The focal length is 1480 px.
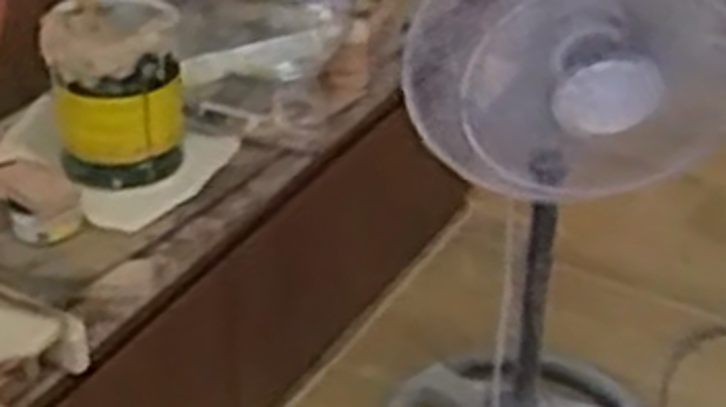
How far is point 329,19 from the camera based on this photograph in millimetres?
1895

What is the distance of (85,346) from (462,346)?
792mm

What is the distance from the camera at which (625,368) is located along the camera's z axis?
2074 millimetres

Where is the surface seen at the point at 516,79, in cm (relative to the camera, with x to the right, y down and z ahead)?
(15.2, -12.4, 146.0)

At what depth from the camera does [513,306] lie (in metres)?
1.827

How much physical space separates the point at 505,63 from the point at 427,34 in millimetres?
84

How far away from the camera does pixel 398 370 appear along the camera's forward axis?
6.971 ft

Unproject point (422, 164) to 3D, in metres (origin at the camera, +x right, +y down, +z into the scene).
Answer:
(0.088, -0.057, 2.152)

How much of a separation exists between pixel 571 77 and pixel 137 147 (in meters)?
0.516

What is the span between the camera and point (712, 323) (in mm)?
2092

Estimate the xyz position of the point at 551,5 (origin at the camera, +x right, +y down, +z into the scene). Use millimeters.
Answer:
(182, -192, 1415)

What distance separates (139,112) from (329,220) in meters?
0.540

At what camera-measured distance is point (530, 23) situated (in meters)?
1.433

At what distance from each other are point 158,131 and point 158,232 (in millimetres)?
115

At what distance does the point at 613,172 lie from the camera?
207.4cm

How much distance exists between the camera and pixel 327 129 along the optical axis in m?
1.851

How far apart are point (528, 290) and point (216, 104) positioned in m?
0.453

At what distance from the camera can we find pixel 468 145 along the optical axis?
1.498 m
